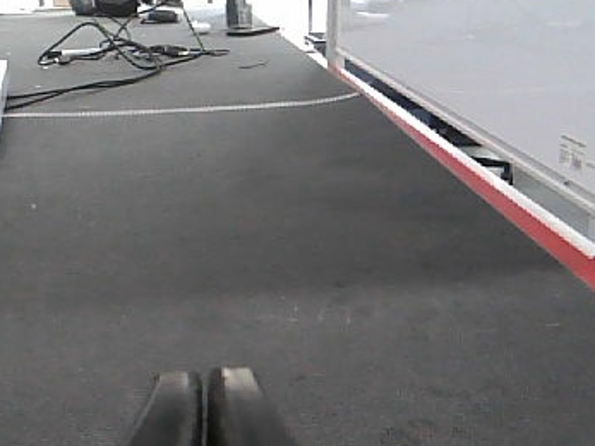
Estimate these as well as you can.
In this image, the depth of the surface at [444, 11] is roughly 45.0 inches.
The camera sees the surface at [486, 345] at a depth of 22.6 inches.
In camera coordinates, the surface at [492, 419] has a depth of 19.3 inches.
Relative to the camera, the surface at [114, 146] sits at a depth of 43.4 inches.
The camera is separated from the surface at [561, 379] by 21.0 inches.
